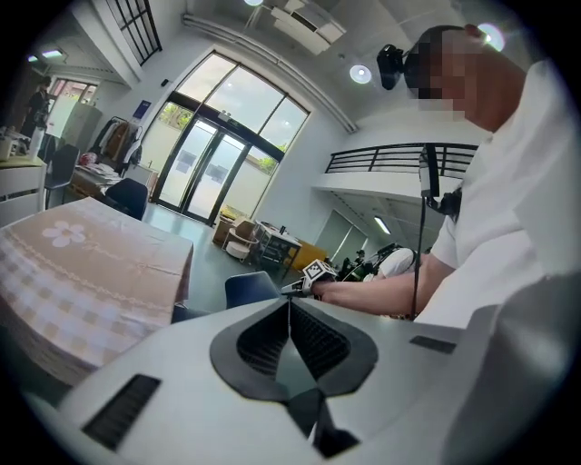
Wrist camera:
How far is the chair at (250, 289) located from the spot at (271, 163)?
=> 3.82m
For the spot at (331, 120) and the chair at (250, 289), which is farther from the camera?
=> The spot at (331, 120)
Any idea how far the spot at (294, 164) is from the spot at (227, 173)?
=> 1.88m
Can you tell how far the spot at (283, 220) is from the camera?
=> 4.07m
